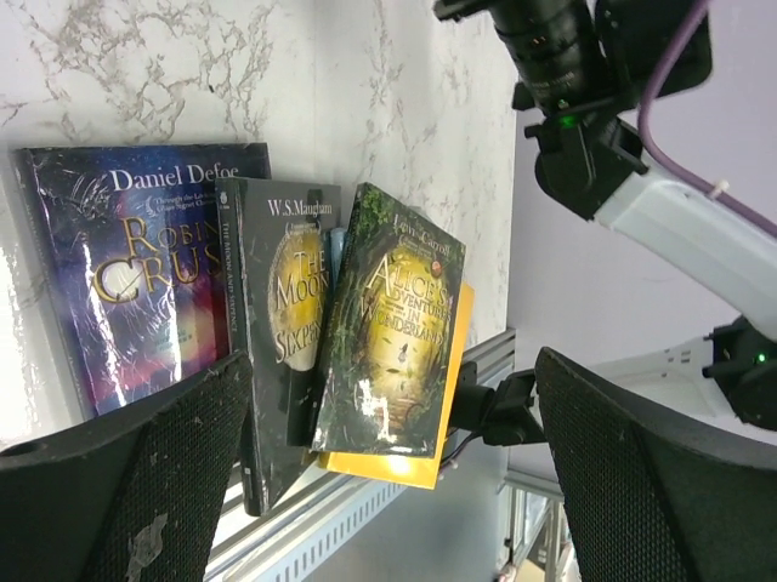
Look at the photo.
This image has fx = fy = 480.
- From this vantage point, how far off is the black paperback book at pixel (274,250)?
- 310 mm
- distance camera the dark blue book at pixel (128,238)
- 255 mm
